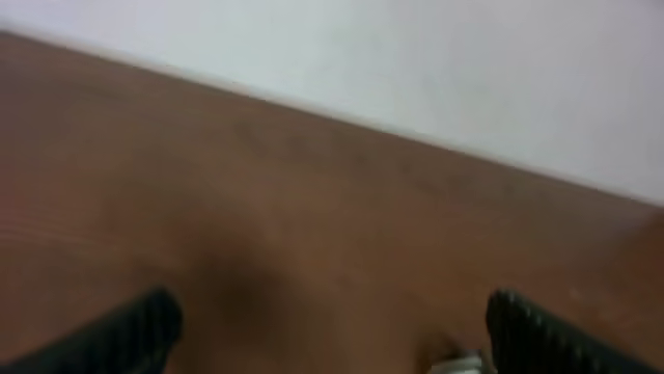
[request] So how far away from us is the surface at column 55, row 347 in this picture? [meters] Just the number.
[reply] 0.06
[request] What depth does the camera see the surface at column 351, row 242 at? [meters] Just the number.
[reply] 0.44
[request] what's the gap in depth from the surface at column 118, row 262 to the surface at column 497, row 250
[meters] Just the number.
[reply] 0.19
